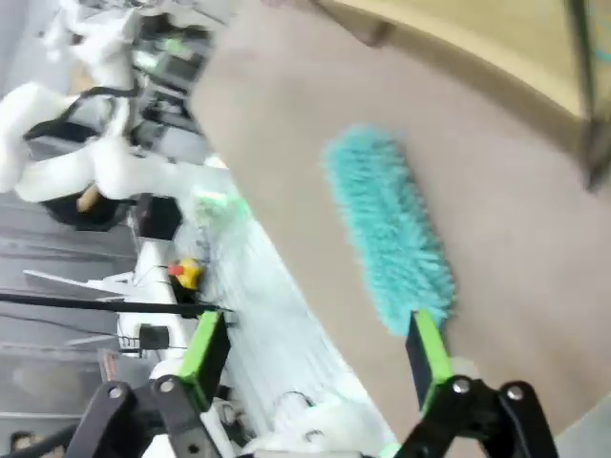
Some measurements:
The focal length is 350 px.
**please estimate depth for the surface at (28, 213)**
Roughly 325.0 cm.

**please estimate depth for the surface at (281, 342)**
Roughly 79.6 cm.

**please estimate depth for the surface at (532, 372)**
Roughly 30.2 cm.

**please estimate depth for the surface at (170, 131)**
Roughly 230.1 cm.

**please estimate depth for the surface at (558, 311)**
Roughly 29.3 cm.

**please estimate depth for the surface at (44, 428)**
Roughly 170.2 cm.

